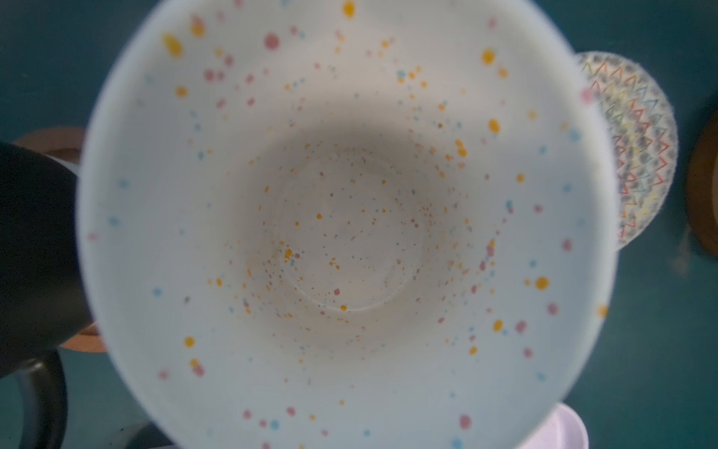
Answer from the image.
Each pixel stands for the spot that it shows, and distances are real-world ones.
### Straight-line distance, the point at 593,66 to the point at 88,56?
around 26.8 cm

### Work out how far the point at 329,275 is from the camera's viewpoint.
around 13.8 cm

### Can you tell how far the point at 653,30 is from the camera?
around 13.9 cm

